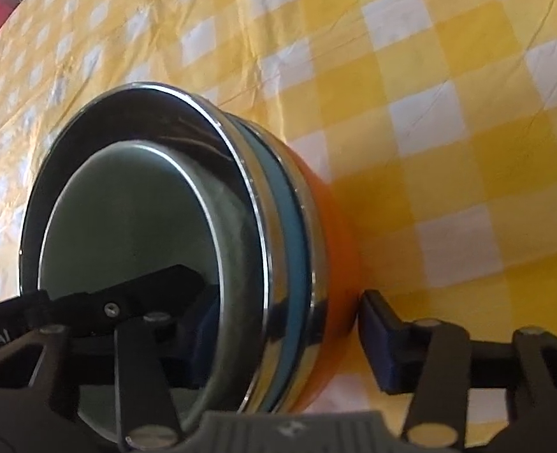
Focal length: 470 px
Between the surface at (383, 84) and the surface at (513, 311), the lens is nearest to the surface at (513, 311).
Between the surface at (470, 53) and the surface at (326, 119), the lens is nearest to the surface at (470, 53).
Between the surface at (386, 284) and the surface at (44, 102), the lens is nearest to the surface at (386, 284).
The surface at (326, 119) and the surface at (429, 372) sit about 16.3 cm from each other.
From the lens, the surface at (429, 372) is about 7.7 cm away.
Measured point to point, the surface at (44, 102) and the surface at (383, 84) are 36.4 cm apart.
